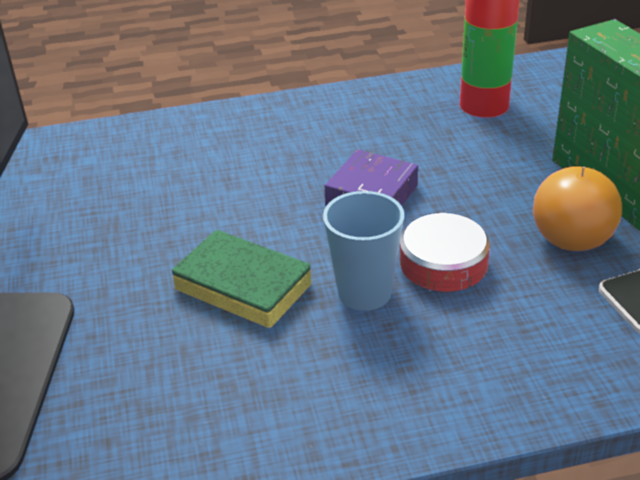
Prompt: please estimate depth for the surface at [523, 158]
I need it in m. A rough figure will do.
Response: Approximately 1.06 m.

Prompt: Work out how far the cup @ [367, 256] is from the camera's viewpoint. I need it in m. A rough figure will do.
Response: Approximately 0.82 m.

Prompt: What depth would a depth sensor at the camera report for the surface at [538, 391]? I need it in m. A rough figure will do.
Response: Approximately 0.78 m.

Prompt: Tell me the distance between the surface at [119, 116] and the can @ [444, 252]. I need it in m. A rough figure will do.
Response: Approximately 0.49 m.

